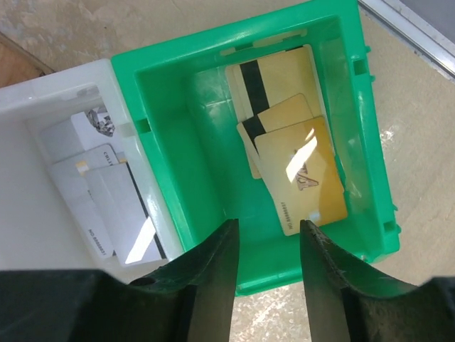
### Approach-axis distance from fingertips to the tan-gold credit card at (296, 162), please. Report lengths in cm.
~8.6 centimetres.

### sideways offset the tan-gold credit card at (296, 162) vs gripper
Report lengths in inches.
Right 0.7 inches.

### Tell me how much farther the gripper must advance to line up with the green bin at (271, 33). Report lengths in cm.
~6.7 centimetres.

